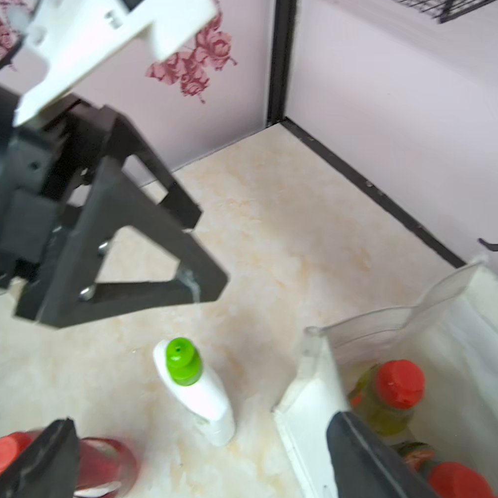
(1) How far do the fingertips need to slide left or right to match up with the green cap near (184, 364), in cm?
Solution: left: 1.7 cm
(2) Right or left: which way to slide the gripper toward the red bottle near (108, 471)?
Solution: left
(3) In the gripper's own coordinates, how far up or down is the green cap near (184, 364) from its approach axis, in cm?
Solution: down: 10.5 cm
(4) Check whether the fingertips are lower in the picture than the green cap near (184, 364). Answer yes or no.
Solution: yes
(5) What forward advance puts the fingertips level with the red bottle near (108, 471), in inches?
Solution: approximately 5.0 in
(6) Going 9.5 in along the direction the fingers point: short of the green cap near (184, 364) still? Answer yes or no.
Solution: no
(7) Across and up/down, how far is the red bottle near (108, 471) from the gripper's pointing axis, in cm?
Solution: left: 9.0 cm; down: 22.5 cm
